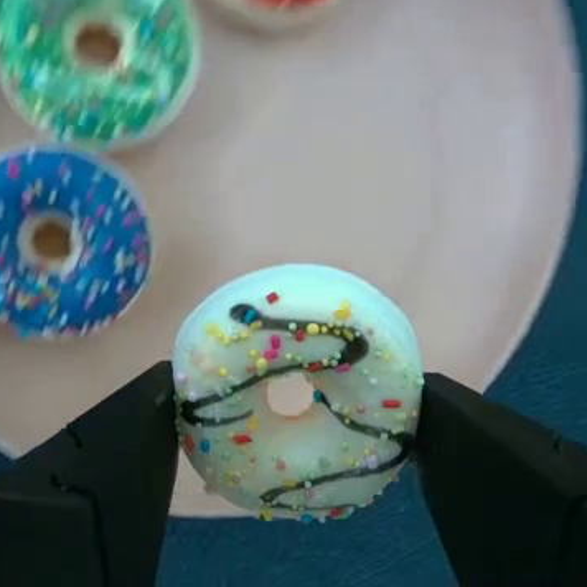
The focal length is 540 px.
**Question:** What advance is still needed to bring the fingertips level with the blue donut near (56, 284)?
A: 0.006 m
B: 0.013 m
C: 0.028 m
**Answer:** C

**Question:** Estimate the straight-line distance from the gripper tips to the white sprinkled donut near (295, 320).
**Answer:** 0.030 m

**Question:** How would the gripper need to translate, in its own coordinates, for its tips to touch the green donut near (101, 101)?
A: right by 0.045 m, up by 0.056 m, forward by 0.035 m
B: left by 0.045 m, down by 0.056 m, forward by 0.035 m
C: left by 0.045 m, up by 0.056 m, forward by 0.035 m
D: right by 0.045 m, down by 0.056 m, forward by 0.035 m
**Answer:** C

**Question:** The blue donut near (56, 284) is the target. How far do I shift sideways and vertically to align?
A: left by 0.058 m, up by 0.013 m
B: right by 0.058 m, up by 0.013 m
**Answer:** A

